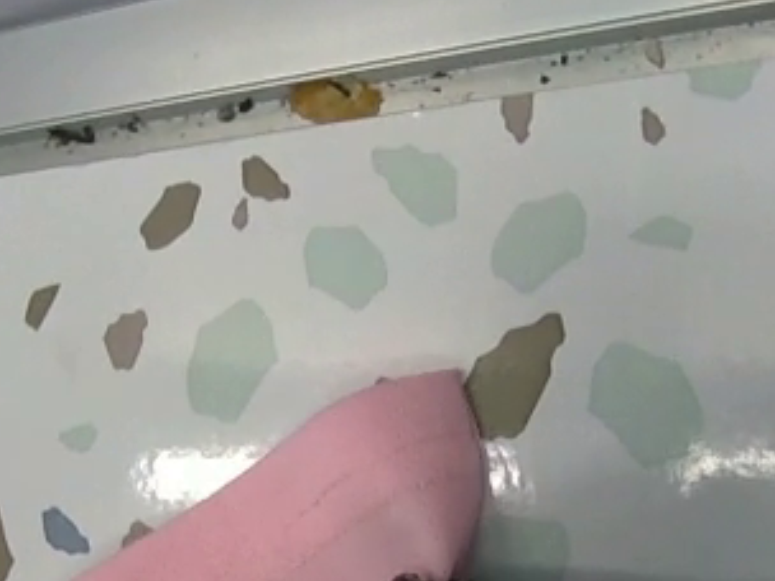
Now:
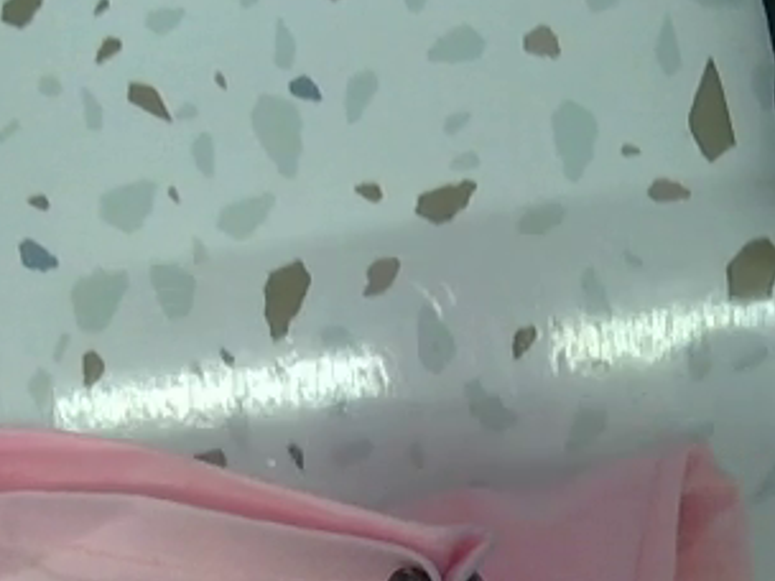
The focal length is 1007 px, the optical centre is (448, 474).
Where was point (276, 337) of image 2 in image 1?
out of view
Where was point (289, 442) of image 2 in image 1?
out of view
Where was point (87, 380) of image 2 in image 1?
out of view
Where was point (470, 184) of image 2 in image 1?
out of view
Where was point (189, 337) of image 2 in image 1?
out of view
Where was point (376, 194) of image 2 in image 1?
out of view
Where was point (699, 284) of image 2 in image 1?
out of view
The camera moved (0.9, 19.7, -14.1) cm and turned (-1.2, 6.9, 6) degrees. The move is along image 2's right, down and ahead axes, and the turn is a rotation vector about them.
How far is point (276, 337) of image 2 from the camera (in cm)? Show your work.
In image 1: out of view, so can't triangulate
Depth by eye: about 31.6 cm
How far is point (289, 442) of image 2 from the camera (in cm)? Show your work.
In image 1: out of view, so can't triangulate
Depth by eye: about 31.8 cm
